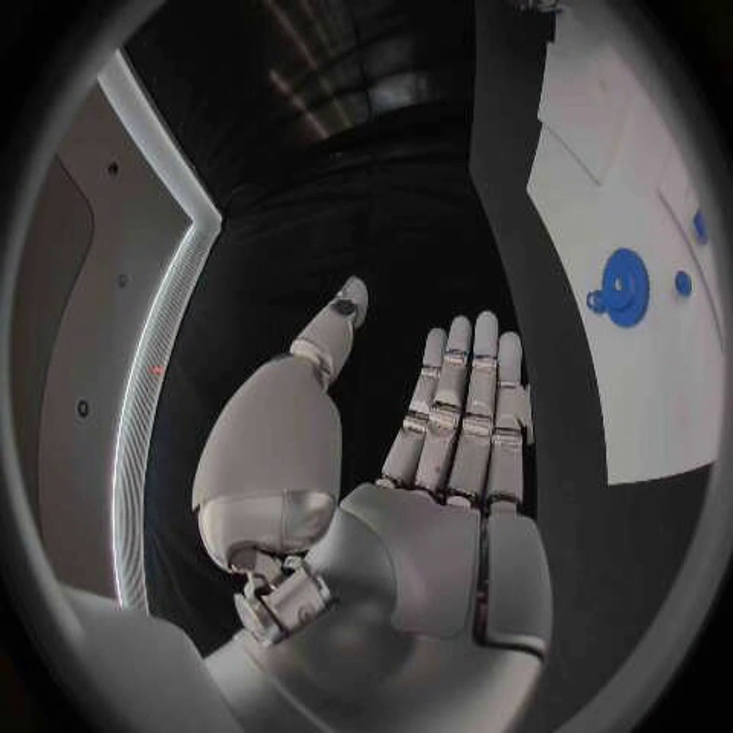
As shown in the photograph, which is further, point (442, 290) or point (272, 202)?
point (272, 202)

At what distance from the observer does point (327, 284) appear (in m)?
0.802

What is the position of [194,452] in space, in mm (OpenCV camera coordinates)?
(-812, 316, 736)

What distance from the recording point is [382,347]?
666mm

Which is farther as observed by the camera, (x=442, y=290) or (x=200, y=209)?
(x=200, y=209)

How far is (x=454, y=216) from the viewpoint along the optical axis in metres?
0.761

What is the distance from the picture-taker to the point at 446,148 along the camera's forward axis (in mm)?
849

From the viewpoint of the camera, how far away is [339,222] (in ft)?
2.973

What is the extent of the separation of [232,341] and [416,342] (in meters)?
0.817

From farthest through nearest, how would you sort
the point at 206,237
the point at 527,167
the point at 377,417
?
the point at 206,237
the point at 377,417
the point at 527,167

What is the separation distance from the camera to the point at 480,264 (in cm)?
66.8

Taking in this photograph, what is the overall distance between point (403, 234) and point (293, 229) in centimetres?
59.8

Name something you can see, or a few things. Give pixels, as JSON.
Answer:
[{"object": "blue disc", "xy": [623, 284]}, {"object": "board", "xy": [642, 384]}]

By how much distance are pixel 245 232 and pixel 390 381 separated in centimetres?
127.1

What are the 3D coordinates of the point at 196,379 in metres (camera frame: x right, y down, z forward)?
(-0.898, 0.049, 0.860)

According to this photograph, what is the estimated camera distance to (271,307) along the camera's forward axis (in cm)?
84.8

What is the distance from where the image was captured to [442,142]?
0.841 meters

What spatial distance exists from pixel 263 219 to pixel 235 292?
1.551 ft
